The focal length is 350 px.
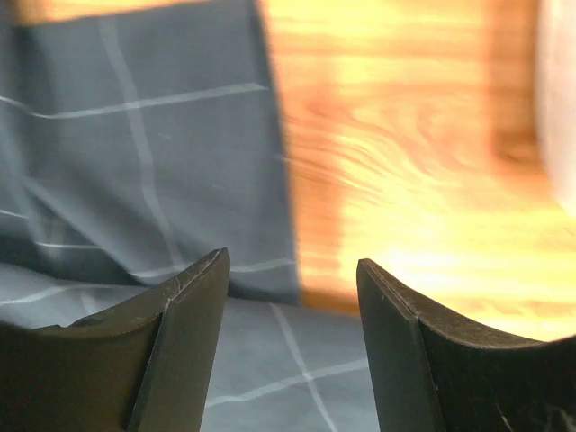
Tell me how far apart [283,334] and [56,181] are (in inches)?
6.08

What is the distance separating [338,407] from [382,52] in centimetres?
19.7

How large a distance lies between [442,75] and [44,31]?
20.4cm

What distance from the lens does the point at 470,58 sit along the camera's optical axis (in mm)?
174

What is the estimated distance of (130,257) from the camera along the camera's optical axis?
0.200 m

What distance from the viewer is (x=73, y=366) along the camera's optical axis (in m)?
0.050

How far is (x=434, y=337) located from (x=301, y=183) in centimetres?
13.6

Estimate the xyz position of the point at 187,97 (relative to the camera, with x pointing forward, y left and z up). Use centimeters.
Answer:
(18.6, 5.6, 6.5)

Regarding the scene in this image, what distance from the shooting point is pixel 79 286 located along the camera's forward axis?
0.197 metres

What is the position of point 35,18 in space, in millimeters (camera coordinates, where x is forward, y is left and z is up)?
(178, 132, 103)

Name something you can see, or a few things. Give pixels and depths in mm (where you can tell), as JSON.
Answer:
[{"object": "pillow", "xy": [562, 108]}, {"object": "pillowcase", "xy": [153, 180], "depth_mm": 198}]

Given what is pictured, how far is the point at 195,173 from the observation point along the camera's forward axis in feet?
0.643

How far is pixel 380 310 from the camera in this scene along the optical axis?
0.107 metres

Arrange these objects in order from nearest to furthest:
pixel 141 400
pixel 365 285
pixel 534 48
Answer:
pixel 141 400
pixel 365 285
pixel 534 48

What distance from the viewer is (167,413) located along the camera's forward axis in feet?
0.271

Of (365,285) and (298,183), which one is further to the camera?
(298,183)

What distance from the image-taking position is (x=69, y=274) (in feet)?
0.687

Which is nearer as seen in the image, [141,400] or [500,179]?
[141,400]
